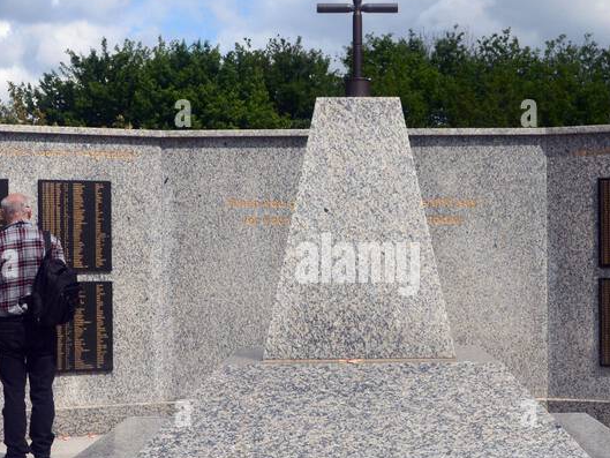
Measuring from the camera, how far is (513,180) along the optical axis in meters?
11.6

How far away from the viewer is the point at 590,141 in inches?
447

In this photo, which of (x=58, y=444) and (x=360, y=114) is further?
(x=58, y=444)

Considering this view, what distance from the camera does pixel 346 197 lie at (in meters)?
6.37

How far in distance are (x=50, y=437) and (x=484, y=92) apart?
4595 cm

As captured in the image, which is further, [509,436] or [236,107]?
[236,107]

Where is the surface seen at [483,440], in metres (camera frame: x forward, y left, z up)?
(5.40, -0.89, -1.05)

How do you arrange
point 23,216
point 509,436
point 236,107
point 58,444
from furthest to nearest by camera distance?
point 236,107 > point 58,444 > point 23,216 > point 509,436

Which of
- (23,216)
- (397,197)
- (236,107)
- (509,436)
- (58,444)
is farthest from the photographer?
(236,107)

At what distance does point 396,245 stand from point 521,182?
18.5ft

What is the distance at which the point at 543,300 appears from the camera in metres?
11.4

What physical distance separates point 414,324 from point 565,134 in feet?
19.6

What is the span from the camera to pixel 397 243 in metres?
6.25

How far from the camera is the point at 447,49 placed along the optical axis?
6328 centimetres

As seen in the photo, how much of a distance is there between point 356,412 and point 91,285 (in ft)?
20.4

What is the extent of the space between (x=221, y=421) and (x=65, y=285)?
12.4ft

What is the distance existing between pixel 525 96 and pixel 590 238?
3892cm

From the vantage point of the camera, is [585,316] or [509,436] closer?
[509,436]

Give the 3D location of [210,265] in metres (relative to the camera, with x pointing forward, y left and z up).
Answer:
(11.63, 0.99, -0.39)

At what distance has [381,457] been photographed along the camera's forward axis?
538 cm

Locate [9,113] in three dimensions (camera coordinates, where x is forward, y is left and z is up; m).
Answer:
(43.75, 11.40, 4.42)

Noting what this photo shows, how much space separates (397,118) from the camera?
660 cm

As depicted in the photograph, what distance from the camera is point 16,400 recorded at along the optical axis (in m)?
9.14
